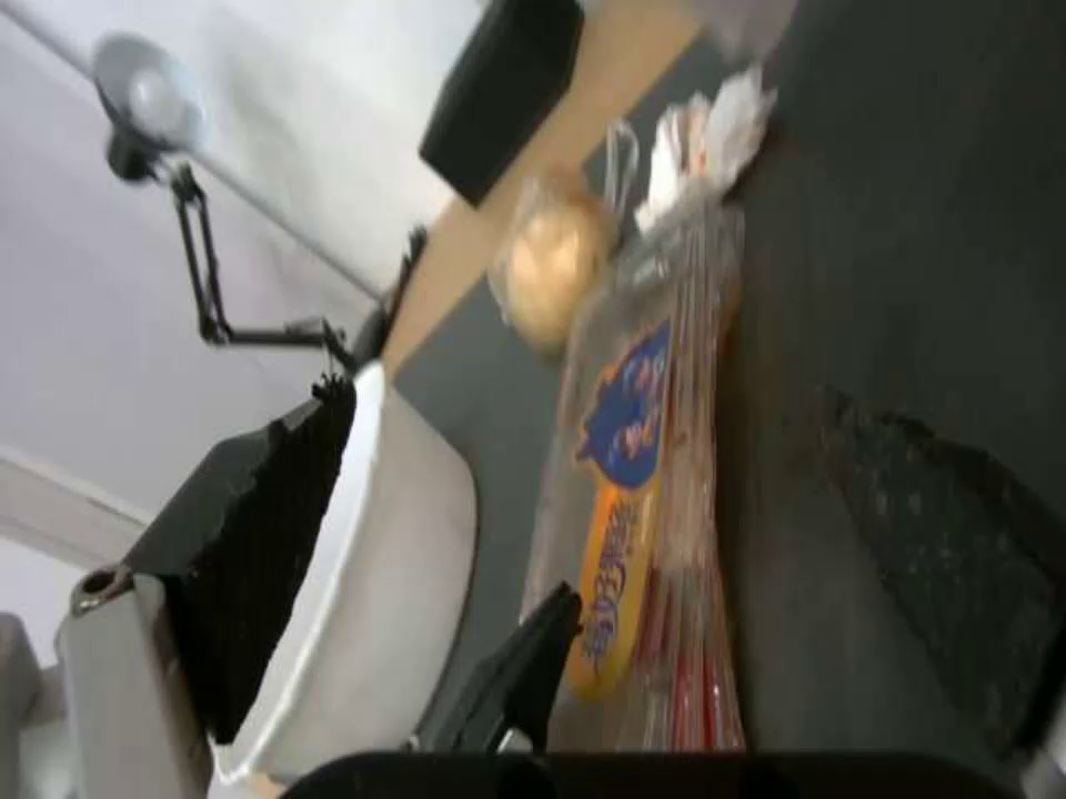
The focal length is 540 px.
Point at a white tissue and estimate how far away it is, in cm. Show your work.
Pixel: (705, 140)
Opposite edges: (680, 105), (723, 193)
Size in pixels = √((723 − 680)² + (193 − 105)²) = 98 px
Physical size ≈ 5.3 cm
Depth = focal length × physical size / size in pixels = 540 × 5.3 / 98 = 29.2 cm
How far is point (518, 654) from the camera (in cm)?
17.8
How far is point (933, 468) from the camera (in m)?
0.086
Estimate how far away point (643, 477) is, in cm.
21.3
